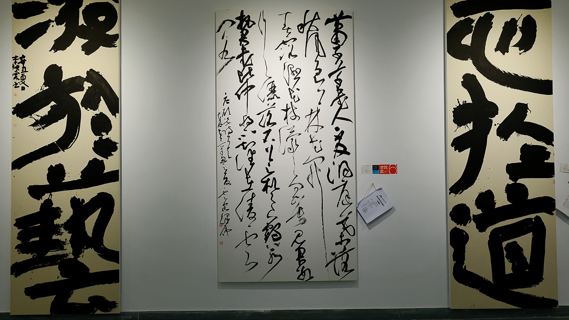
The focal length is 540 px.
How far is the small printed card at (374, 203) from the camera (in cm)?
504.8
